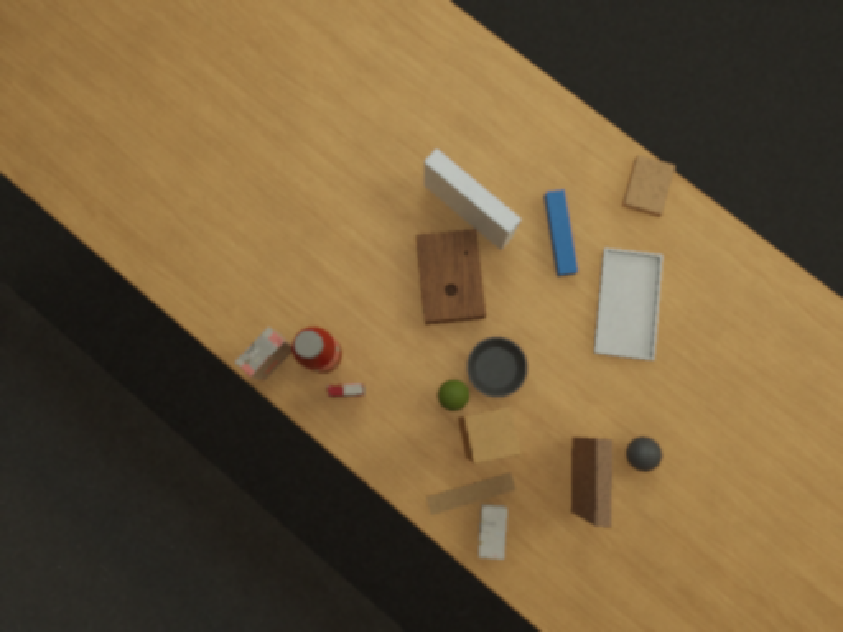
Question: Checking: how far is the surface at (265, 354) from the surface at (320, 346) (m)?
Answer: About 0.082 meters

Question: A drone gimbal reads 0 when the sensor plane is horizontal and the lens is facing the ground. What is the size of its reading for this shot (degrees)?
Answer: About 9 deg

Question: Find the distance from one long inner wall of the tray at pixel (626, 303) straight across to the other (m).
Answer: About 0.069 meters

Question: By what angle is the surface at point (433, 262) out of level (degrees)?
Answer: About 0 deg

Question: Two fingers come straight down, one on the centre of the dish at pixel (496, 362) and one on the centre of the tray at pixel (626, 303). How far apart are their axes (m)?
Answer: About 0.188 meters

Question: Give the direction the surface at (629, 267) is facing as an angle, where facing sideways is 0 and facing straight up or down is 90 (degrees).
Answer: About 90 deg

